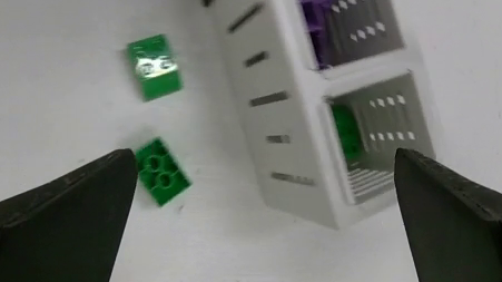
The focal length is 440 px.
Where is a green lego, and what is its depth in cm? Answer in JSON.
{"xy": [154, 62], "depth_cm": 35.0}
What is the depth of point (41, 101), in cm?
33.2
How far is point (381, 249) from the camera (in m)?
0.446
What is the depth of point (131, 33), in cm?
36.3
